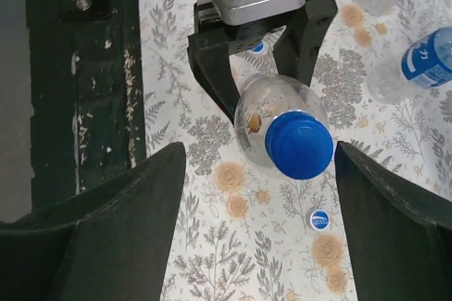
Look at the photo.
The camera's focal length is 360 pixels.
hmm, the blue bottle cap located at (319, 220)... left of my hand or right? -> right
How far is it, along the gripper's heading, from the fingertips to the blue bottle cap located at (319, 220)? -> approximately 11.5 centimetres
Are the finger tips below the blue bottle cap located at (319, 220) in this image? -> no
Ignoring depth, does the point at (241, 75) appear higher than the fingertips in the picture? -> yes
